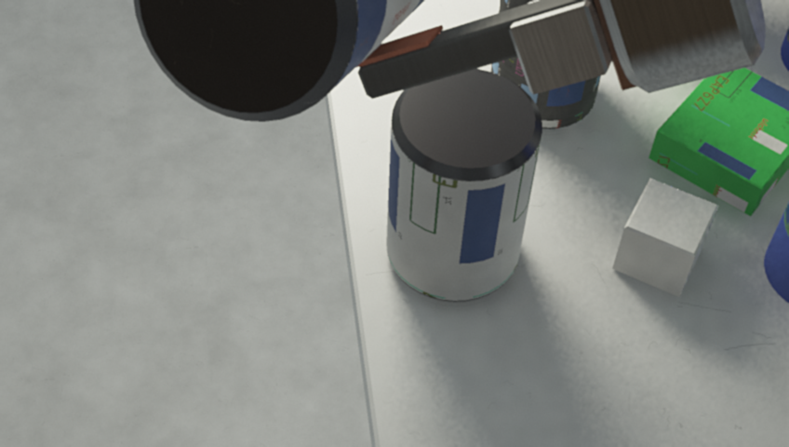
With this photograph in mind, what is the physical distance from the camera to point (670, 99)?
74.5 cm

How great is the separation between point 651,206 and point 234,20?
1.208 feet

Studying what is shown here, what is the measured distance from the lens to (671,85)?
34.2 cm

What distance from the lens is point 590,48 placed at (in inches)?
13.69

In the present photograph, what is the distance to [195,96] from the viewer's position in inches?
13.32

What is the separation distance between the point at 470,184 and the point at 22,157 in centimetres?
116.7

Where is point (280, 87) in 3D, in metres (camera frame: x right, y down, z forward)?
(-0.031, -0.037, 0.329)

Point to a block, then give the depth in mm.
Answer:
(664, 237), 629 mm

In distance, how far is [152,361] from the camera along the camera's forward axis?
1416 millimetres

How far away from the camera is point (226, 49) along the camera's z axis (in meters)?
0.329

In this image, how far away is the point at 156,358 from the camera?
1.419m

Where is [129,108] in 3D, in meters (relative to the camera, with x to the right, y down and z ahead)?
(-0.367, -0.159, 1.661)

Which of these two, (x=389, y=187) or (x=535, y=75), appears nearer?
(x=535, y=75)

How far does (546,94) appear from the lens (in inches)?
27.42

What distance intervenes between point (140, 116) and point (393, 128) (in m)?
1.132

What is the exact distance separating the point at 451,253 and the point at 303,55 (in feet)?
0.977

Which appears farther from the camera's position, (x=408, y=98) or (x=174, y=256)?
(x=174, y=256)

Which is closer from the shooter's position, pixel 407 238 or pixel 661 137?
pixel 407 238
